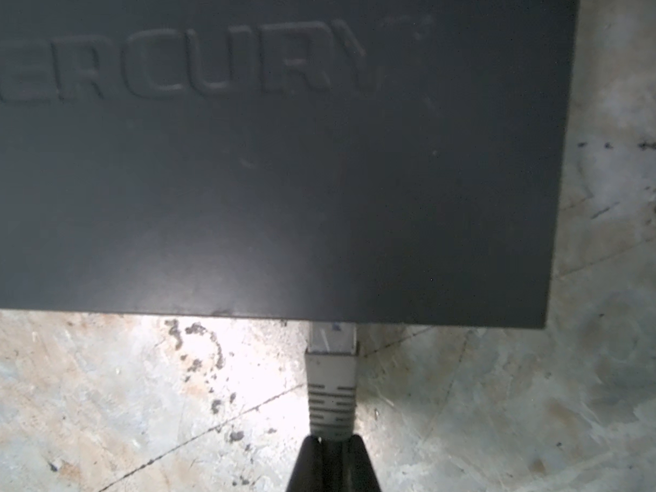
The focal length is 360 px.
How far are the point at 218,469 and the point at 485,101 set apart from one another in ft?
0.412

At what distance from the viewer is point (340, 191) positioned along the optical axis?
0.244 feet

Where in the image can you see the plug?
(331, 375)

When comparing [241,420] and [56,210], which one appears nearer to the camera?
[56,210]

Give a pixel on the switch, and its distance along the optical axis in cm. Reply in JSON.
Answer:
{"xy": [191, 152], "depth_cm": 7.6}

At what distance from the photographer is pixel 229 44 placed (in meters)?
0.071

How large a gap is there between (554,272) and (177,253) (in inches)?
3.69

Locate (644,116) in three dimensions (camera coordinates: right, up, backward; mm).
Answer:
(75, 29, -86)

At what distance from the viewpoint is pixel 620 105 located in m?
0.086

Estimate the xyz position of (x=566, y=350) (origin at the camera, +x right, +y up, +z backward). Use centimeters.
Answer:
(6.5, -2.6, -9.8)

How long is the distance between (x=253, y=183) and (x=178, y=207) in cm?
1.8

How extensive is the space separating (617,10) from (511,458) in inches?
4.39

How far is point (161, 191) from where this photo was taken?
0.258 feet

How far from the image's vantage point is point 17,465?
131 millimetres

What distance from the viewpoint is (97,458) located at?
0.411 ft

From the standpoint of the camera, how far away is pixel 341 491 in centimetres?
7.5

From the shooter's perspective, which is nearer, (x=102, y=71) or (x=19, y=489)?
(x=102, y=71)

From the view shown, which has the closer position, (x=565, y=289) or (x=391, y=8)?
(x=391, y=8)

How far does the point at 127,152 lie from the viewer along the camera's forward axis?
0.255 ft
